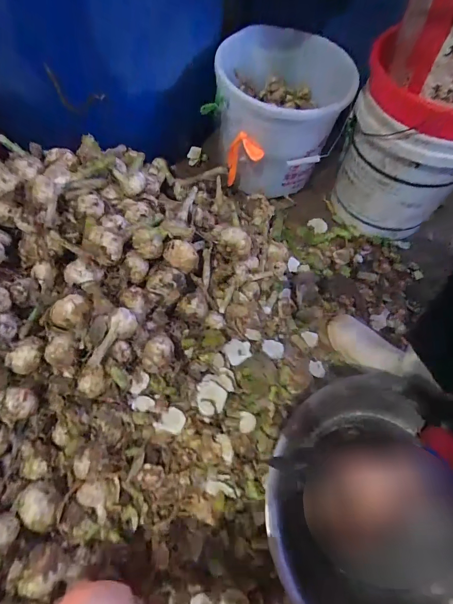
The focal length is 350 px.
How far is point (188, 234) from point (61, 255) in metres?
0.194

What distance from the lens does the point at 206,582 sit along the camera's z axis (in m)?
0.464

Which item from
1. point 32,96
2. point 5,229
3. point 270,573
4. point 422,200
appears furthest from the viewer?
point 32,96

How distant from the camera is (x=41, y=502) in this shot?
17.43 inches

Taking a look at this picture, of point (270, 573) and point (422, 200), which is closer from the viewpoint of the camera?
point (270, 573)

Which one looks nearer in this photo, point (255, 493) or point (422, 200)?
point (255, 493)

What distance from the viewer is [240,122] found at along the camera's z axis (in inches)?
28.28

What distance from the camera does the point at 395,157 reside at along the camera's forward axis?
0.613 meters

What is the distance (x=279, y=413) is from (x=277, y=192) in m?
0.490

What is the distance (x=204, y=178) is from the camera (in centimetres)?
74.3

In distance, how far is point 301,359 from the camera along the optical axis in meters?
0.580

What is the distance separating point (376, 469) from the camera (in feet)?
1.629

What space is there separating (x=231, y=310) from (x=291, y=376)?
14.8cm

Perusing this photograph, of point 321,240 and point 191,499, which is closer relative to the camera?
point 191,499

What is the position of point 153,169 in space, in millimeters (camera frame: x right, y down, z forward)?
(-163, -296, 773)

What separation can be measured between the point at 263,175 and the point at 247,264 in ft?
0.689

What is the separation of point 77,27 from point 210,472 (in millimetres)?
697

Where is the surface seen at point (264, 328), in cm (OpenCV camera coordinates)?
(6.7, 4.6, 60.0)

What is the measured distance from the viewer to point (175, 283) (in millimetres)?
505

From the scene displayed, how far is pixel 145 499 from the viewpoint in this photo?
1.595ft

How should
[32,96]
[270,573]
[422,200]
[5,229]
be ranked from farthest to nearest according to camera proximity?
[32,96] → [422,200] → [5,229] → [270,573]

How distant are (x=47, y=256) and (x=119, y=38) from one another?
0.386 metres

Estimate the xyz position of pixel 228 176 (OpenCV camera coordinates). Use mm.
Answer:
(5, -275, 756)
